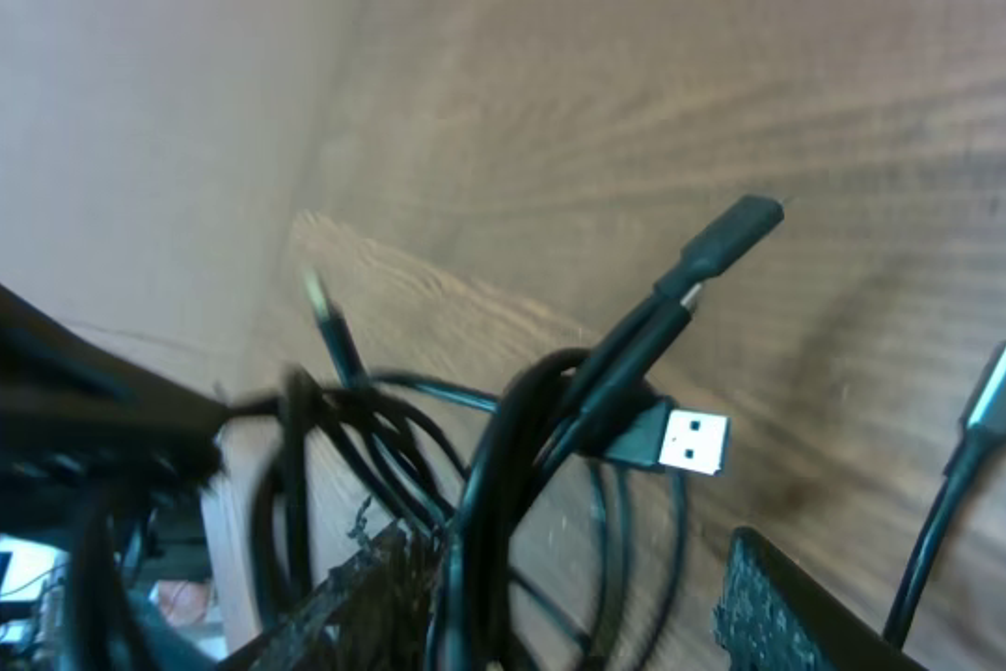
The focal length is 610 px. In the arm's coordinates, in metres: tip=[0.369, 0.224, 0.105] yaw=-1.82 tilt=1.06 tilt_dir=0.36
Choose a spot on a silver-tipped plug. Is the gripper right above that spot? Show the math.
Silver-tipped plug: pixel (1005, 373)
Spot straight below the gripper: (878, 562)
Error right in the image ≈ 0.042 m
Error up in the image ≈ 0.046 m
Image right, in the arm's axes = (cos(yaw), sin(yaw)) = (cos(-1.82), sin(-1.82)) = (-0.247, -0.969)
Image up, in the arm's axes = (-sin(yaw), cos(yaw)) = (0.969, -0.247)
Move = error right × image right + error up × image up = 0.042 × (-0.247, -0.969) + 0.046 × (0.969, -0.247) = (0.034, -0.052) m
Target = tip + move = (0.369, 0.224) + (0.034, -0.052) = (0.403, 0.172) m
Distance to move = √(0.034² + (-0.052)²) = 0.062 m
Lined up (within 0.02 m)? 0.062 ≥ 0.02, so no
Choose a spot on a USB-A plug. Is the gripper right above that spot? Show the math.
USB-A plug: pixel (688, 442)
Spot straight below the gripper: (878, 562)
Error right in the image ≈ -0.005 m
Error up in the image ≈ 0.024 m
Image right, in the arm's axes = (cos(yaw), sin(yaw)) = (cos(-1.82), sin(-1.82)) = (-0.247, -0.969)
Image up, in the arm's axes = (-sin(yaw), cos(yaw)) = (0.969, -0.247)
Move = error right × image right + error up × image up = -0.005 × (-0.247, -0.969) + 0.024 × (0.969, -0.247) = (0.024, -0.001) m
Target = tip + move = (0.369, 0.224) + (0.024, -0.001) = (0.393, 0.223) m
Distance to move = √(0.024² + (-0.001)²) = 0.024 m
Lined up (within 0.02 m)? 0.024 ≥ 0.02, so no
